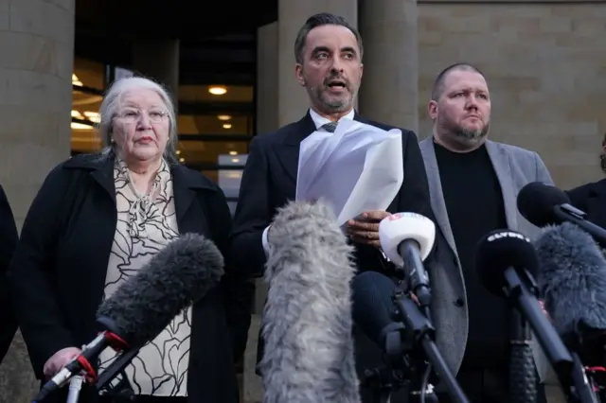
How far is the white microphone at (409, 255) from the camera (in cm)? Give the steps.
Opposite edges: (426, 217), (420, 304)
Physical size parallel to the image plane ≈ 26.2 cm
Apparent size = √((426 - 420)² + (304 - 217)²) = 87 px
Focal length ≈ 950 px
Distance = focal length × physical size / apparent size = 950 × 26.2 / 87 = 286.1 cm
